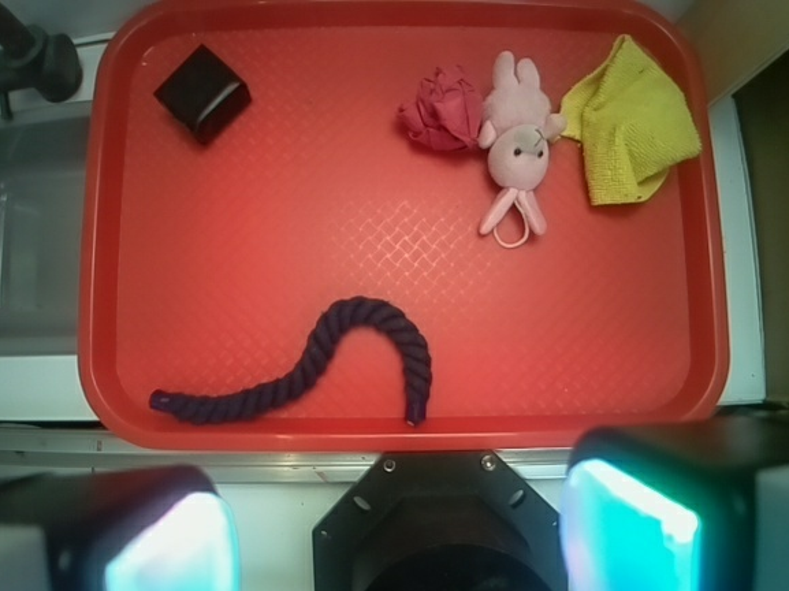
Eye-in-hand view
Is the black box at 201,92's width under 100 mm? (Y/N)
Y.
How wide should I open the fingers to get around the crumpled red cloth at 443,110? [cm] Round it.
5
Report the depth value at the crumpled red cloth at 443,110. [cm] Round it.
25
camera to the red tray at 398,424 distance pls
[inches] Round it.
10
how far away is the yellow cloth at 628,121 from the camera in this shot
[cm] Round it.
26
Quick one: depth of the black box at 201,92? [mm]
264
